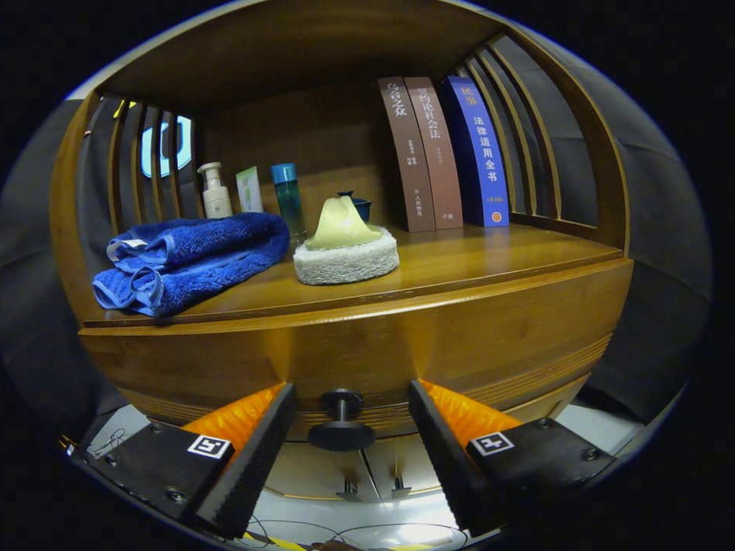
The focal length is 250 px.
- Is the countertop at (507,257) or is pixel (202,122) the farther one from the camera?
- pixel (202,122)
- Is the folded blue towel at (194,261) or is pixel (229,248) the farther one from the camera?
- pixel (229,248)
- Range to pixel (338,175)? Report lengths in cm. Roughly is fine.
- about 43 cm
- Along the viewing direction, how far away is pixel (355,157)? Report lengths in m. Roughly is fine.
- about 0.42 m
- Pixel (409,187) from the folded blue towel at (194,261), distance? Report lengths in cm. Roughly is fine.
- about 25 cm
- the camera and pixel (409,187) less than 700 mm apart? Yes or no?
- yes
